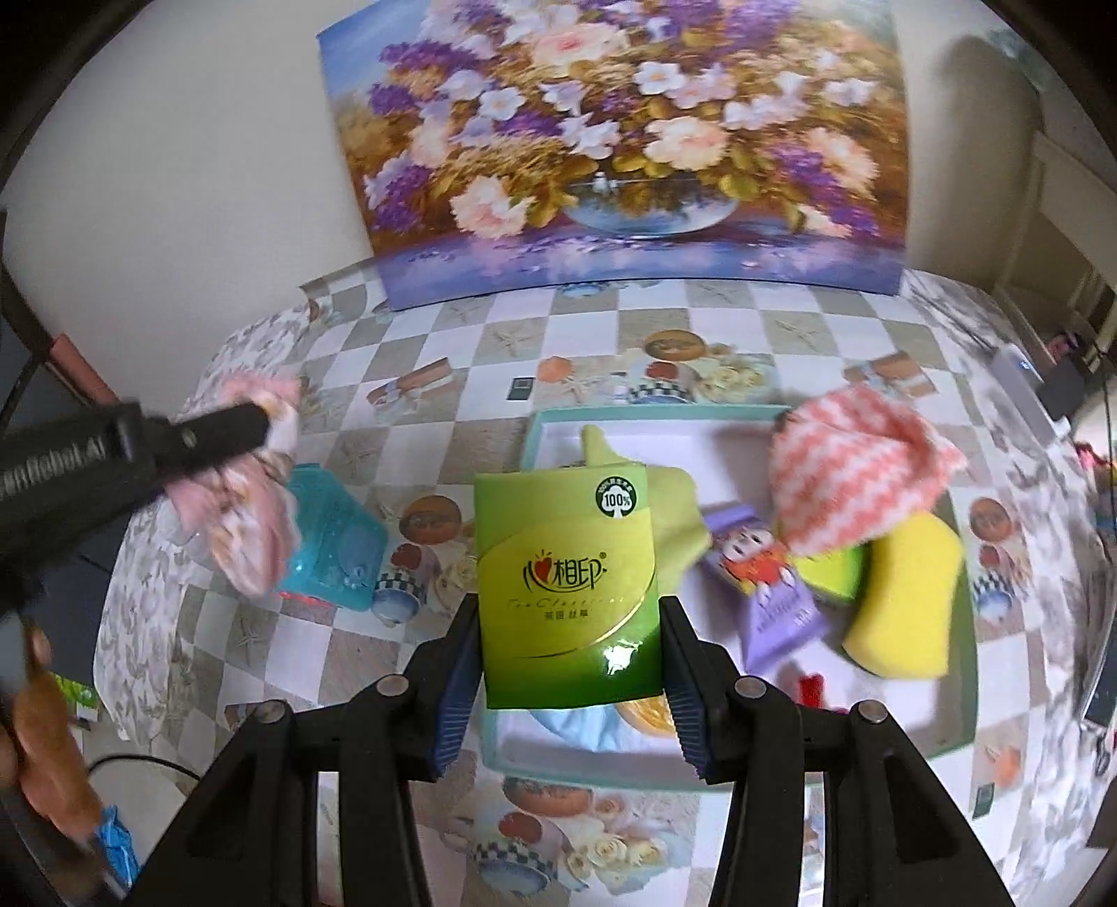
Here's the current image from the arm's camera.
Identify whichever of the floral picture board near (521, 143) and the green tissue pack near (567, 596) lies farther from the camera.
=> floral picture board
To pick up the green tissue pack near (567, 596), how wide is it across? Report lengths in millimeters.
=> 43
The tray near (719, 445) is how far from the camera? Report lengths in millimeters.
=> 286
